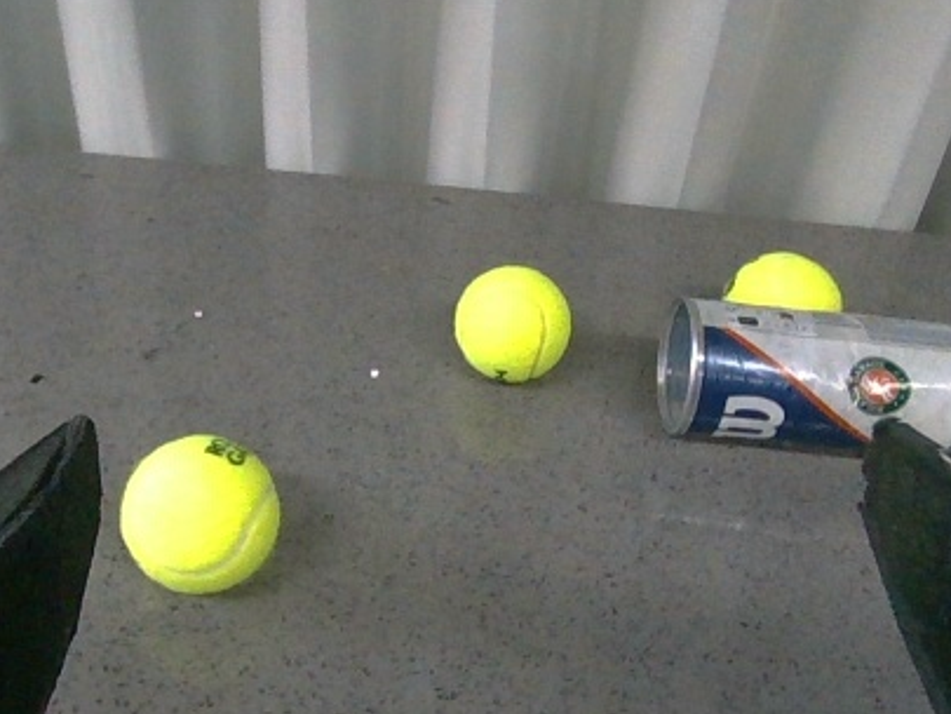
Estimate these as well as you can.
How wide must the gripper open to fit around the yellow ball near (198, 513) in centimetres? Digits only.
6.4
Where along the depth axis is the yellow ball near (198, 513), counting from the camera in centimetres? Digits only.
37.5
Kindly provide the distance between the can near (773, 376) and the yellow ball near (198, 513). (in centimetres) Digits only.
29.0
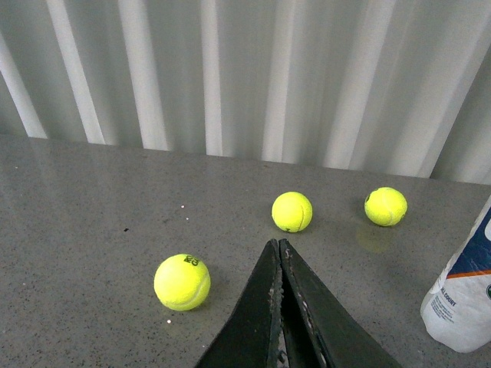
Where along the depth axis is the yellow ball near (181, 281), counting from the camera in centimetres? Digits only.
34.3
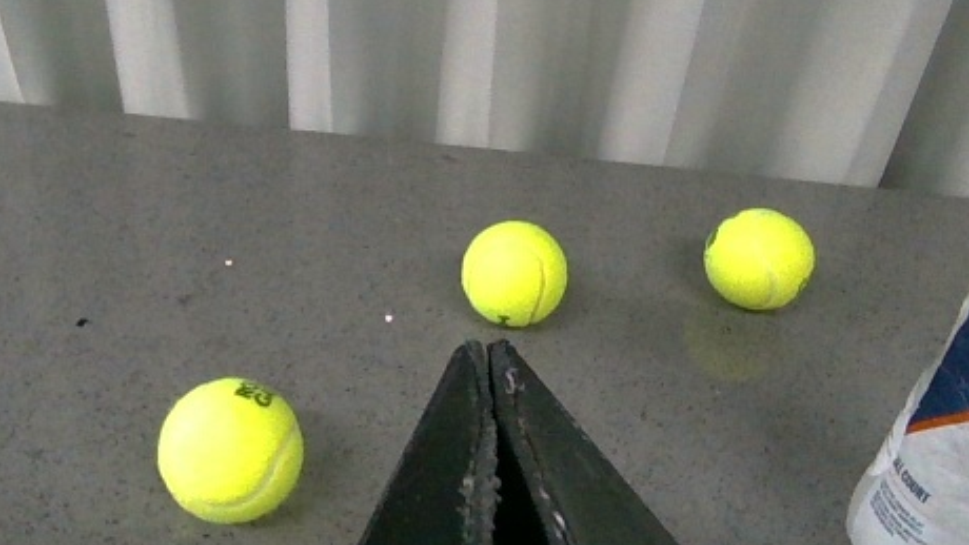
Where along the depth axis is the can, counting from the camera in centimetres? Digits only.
33.9
